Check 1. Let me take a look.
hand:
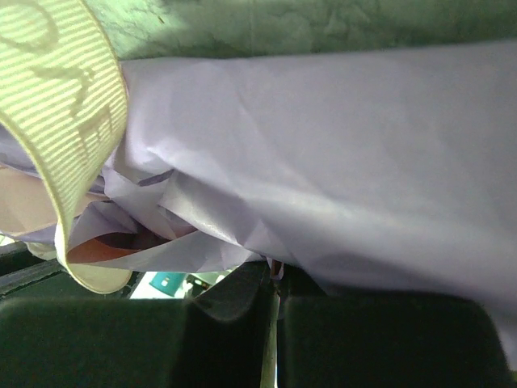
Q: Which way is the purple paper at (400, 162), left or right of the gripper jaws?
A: right
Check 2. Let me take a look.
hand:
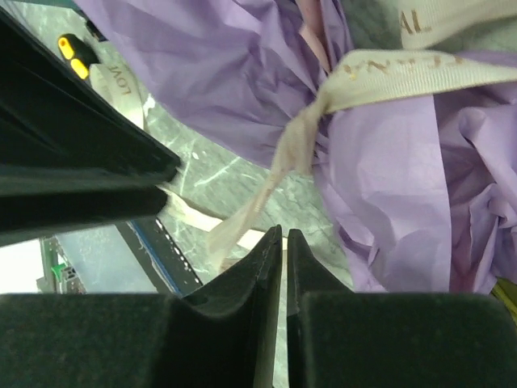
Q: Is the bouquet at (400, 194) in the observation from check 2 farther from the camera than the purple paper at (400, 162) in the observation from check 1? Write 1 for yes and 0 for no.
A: 1
